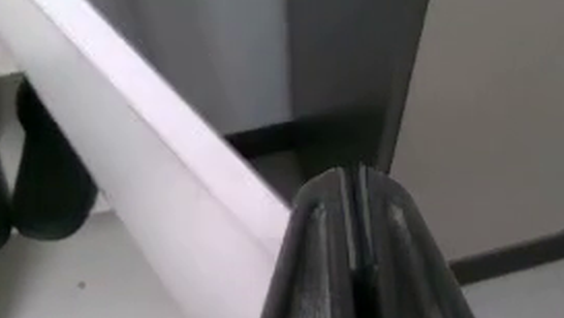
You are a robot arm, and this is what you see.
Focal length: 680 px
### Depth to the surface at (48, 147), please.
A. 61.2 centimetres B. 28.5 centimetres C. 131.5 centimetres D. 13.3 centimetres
A. 61.2 centimetres

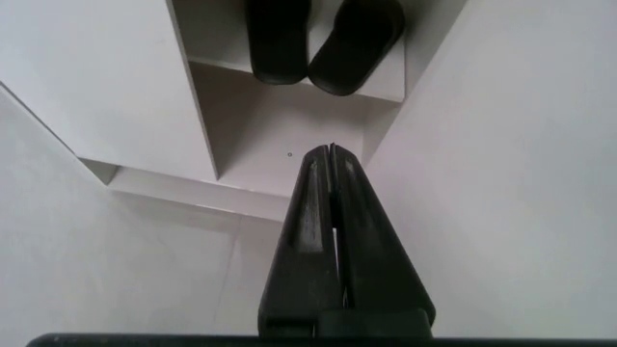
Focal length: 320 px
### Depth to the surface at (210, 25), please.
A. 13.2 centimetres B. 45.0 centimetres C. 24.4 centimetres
B. 45.0 centimetres

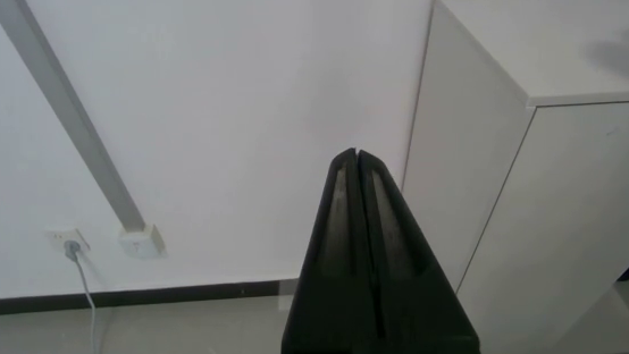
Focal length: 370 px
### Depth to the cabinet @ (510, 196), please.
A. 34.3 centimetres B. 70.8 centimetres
A. 34.3 centimetres

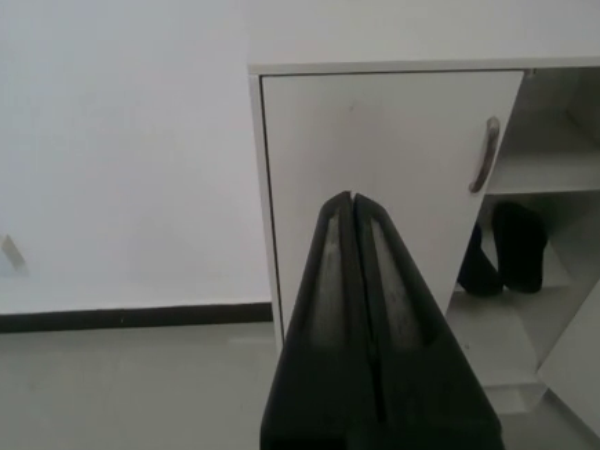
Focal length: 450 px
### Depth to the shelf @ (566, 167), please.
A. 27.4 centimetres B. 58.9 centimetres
B. 58.9 centimetres

